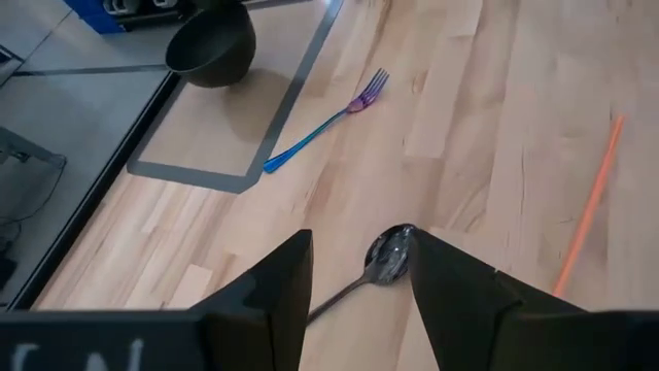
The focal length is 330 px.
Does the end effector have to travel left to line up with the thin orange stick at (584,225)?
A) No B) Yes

A) No

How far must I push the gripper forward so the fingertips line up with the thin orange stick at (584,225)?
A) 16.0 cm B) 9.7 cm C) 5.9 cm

A) 16.0 cm

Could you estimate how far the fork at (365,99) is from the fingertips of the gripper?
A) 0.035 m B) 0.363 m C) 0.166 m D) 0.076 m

B) 0.363 m

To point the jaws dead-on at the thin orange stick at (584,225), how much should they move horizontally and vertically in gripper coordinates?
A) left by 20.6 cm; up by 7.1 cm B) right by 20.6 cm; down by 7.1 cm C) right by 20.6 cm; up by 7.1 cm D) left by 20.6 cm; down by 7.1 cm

B) right by 20.6 cm; down by 7.1 cm

